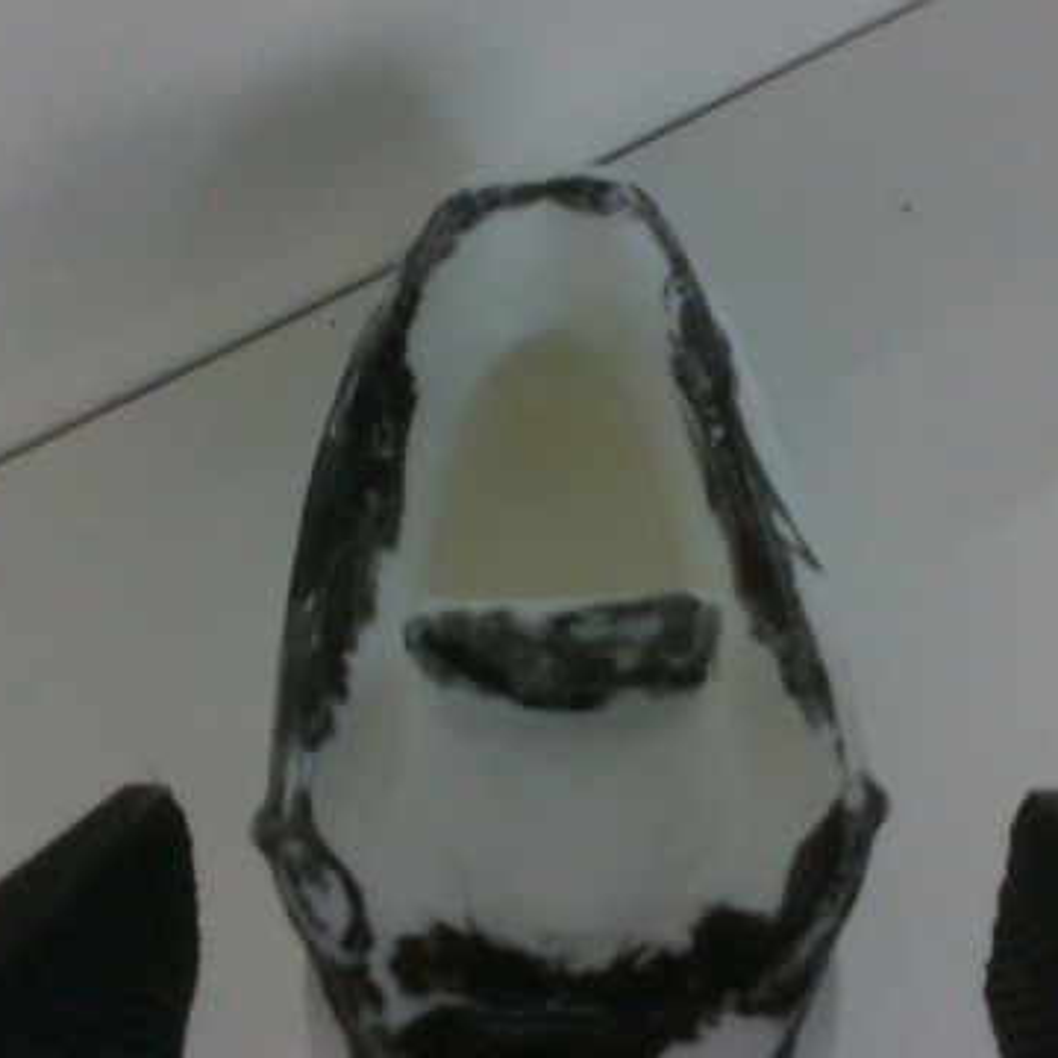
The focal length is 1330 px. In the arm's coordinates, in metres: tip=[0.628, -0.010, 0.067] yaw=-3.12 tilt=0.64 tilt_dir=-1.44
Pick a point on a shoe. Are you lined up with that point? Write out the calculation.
Shoe: pixel (568, 636)
Where the gripper would land, going straight down: (596, 879)
Gap right in the image ≈ -0.002 m
Gap up in the image ≈ 0.017 m
Image right, in the arm's axes = (cos(yaw), sin(yaw)) = (cos(-3.12), sin(-3.12)) = (-1.000, -0.022)
Image up, in the arm's axes = (-sin(yaw), cos(yaw)) = (0.022, -1.000)
Move = gap right · image right + gap up · image up = -0.002 · (-1.000, -0.022) + 0.017 · (0.022, -1.000) = (0.002, -0.017) m
Target = tip + move = (0.628, -0.010) + (0.002, -0.017) = (0.630, -0.027) m
Distance to move = √(0.002² + (-0.017)²) = 0.017 m
Lined up (within 0.02 m)? 0.017 < 0.02, so yes
